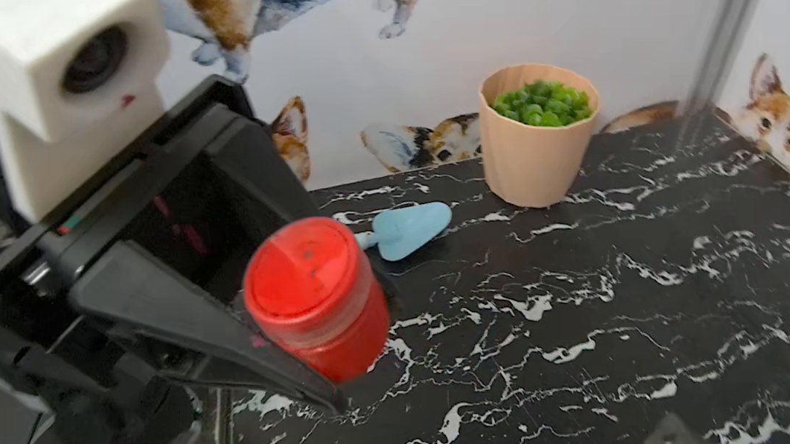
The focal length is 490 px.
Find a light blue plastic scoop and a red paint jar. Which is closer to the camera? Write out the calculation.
Light blue plastic scoop: pixel (407, 227), depth: about 54.6 cm
Red paint jar: pixel (315, 300), depth: about 12.4 cm
Compare the depths: 12.4 < 54.6
Closer to the camera: red paint jar
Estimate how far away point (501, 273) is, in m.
0.516
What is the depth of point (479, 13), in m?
0.601
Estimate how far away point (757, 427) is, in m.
0.396
